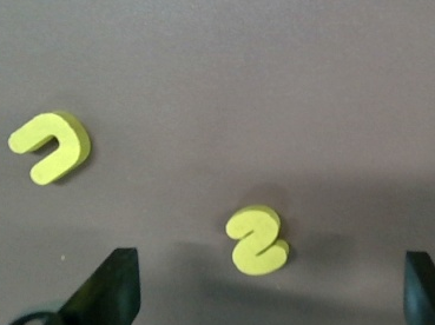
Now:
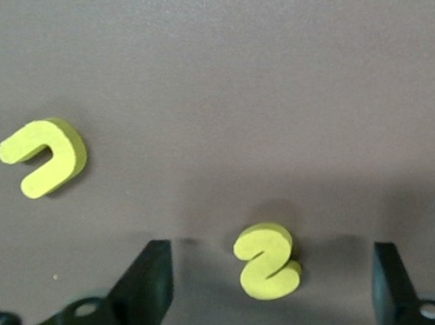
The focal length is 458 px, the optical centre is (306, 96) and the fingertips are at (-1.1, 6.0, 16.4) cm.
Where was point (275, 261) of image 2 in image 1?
[264, 239]
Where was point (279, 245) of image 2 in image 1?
[268, 225]
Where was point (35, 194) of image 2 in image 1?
[43, 181]
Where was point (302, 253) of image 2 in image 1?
[289, 233]
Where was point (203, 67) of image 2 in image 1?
[196, 63]
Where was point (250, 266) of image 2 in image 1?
[241, 244]
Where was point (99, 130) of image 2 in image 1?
[101, 121]
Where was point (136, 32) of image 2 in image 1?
[134, 31]
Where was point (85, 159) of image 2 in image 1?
[89, 148]
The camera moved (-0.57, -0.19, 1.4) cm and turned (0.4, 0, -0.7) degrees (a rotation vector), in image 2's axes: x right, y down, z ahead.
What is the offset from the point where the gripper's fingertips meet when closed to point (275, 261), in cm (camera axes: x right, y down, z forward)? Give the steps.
In image 1: (264, 239)
Lens distortion: small
With the camera's turn undone = (264, 239) rotated by (-0.4, 0, 0.7) degrees = (262, 242)
Shift in y = 242 - 261 = -19 px
Pixels from centre = 242 - 96 = 146 px
Depth = (focal length * move down - pixels from centre * move ahead) / shift = (458 * (-0.19) - 146 * 1.4) / (-19) = (-87.02 - 204.4) / (-19) = -291.42 / (-19) = 15.3 cm
Right of the camera = (x - centre x) * depth / focal length = (275 - 306) * 15.3 / 458 = -1.0 cm
Down from the camera = (y - centre y) * depth / focal length = (261 - 96) * 15.3 / 458 = 5.5 cm
Offset = (right, down, depth) - fingertips = (-1.0, 5.5, 15.3) - (-1.1, 6.0, 16.4) = (0.1, -0.5, -1.1) cm
Between the fingers? yes
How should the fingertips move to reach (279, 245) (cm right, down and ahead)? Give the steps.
In image 1: (268, 225)
Lens distortion: small
With the camera's turn undone = (268, 225) rotated by (-0.4, 0, 0.7) degrees = (266, 228)
Shift in y = 228 - 245 = -17 px
Pixels from centre = 228 - 96 = 132 px
Depth = (focal length * move down - pixels from centre * move ahead) / shift = (458 * (-0.19) - 132 * 1.4) / (-17) = (-87.02 - 184.8) / (-17) = -271.82 / (-17) = 16.0 cm
Right of the camera = (x - centre x) * depth / focal length = (279 - 306) * 16.0 / 458 = -0.9 cm
Down from the camera = (y - centre y) * depth / focal length = (245 - 96) * 16.0 / 458 = 5.2 cm
Offset = (right, down, depth) - fingertips = (-0.9, 5.2, 16.0) - (-1.1, 6.0, 16.4) = (0.2, -0.8, -0.4) cm
Between the fingers? yes
